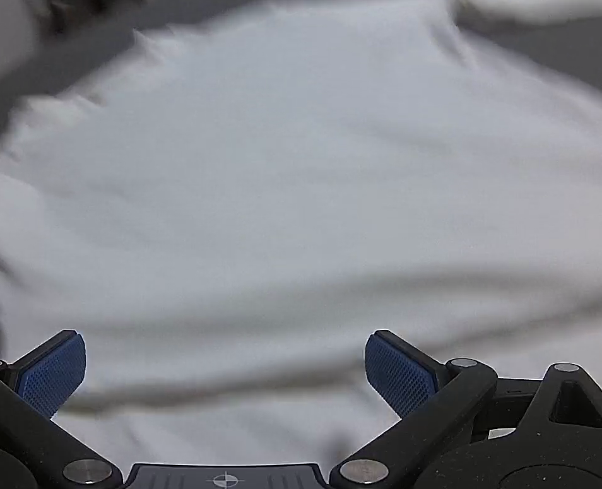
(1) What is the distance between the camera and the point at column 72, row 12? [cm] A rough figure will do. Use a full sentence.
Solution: The depth of the point at column 72, row 12 is 143 cm.
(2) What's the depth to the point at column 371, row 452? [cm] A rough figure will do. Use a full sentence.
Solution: Seen from the camera, the point at column 371, row 452 lies at a depth of 7 cm.
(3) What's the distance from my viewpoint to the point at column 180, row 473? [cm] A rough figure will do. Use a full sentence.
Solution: The point at column 180, row 473 lies at roughly 6 cm from the camera.
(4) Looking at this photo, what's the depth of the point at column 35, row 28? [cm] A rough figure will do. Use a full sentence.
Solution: The range from the camera to the point at column 35, row 28 is 141 cm.
